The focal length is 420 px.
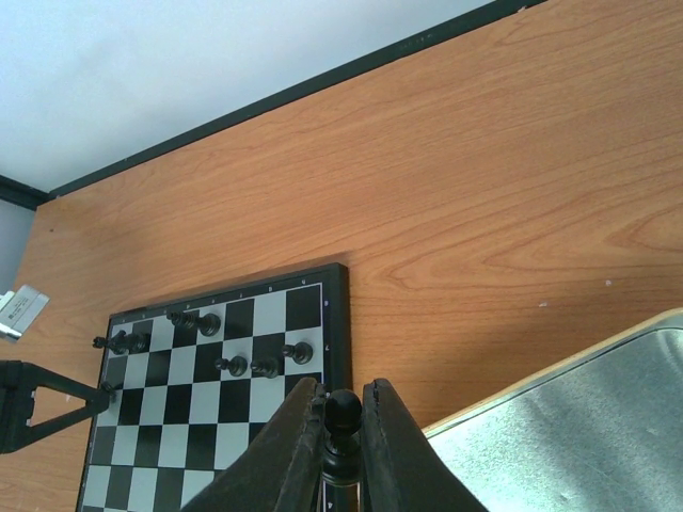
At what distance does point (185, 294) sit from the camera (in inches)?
16.09

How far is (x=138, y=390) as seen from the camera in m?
0.38

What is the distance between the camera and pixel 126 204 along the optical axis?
52.2 cm

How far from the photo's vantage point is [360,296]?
309mm

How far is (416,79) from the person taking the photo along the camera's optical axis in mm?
346

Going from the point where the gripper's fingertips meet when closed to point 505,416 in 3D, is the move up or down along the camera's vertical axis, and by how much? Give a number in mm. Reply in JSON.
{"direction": "down", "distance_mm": 60}

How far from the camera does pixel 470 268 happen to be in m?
0.27

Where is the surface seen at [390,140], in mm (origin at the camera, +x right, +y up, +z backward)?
(40, 93, -340)

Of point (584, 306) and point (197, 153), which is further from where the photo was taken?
point (197, 153)

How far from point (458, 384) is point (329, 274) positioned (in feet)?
0.38

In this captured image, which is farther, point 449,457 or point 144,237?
point 144,237

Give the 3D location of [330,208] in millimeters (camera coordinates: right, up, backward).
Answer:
(-9, 38, -350)

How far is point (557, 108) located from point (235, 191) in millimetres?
291

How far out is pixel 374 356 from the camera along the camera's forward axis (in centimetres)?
28.9

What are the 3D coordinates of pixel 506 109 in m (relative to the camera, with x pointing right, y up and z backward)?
(0.118, 0.103, -0.296)

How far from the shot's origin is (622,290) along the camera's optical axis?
226 millimetres

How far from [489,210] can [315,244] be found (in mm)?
139

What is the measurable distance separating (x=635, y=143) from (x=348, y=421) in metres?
0.25

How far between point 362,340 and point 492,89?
0.681 feet

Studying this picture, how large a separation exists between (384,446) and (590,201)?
0.798 ft

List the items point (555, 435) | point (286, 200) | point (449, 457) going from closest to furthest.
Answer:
point (555, 435)
point (449, 457)
point (286, 200)

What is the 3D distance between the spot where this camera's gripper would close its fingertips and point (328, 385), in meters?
0.19

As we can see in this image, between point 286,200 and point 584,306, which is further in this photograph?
point 286,200

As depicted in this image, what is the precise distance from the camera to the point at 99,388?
1.327ft

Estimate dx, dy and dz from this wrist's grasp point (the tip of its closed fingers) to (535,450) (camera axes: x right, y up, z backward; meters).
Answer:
(0.103, -0.073, -0.127)

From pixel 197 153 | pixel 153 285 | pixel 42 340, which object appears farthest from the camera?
pixel 42 340

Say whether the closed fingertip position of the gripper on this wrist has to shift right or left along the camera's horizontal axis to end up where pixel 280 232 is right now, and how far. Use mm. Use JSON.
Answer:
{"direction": "left", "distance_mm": 55}
